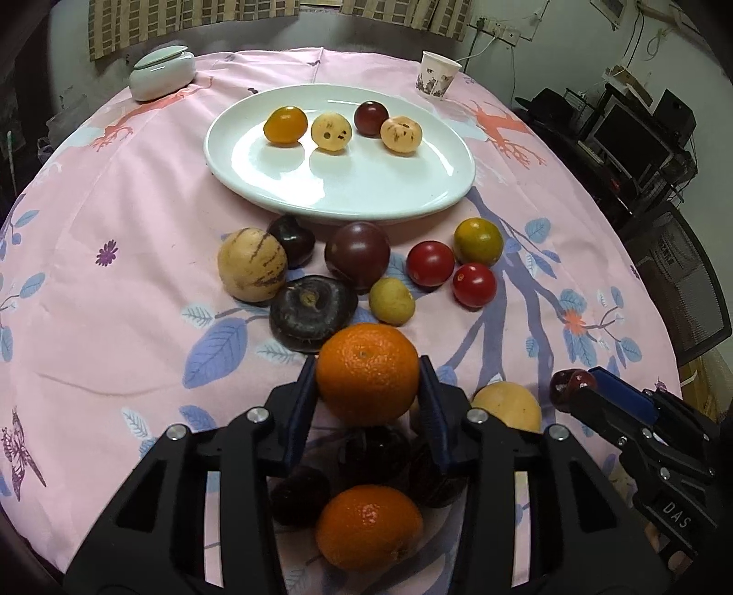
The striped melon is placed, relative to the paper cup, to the left in this shot.
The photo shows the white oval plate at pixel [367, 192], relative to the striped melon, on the right.
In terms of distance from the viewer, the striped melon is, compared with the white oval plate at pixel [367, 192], closer.
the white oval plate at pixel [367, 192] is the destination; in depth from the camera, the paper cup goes closer
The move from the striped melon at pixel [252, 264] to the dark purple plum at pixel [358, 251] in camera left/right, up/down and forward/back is 0.054m to the right, 0.009m up and 0.020m forward.
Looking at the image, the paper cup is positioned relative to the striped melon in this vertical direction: up.
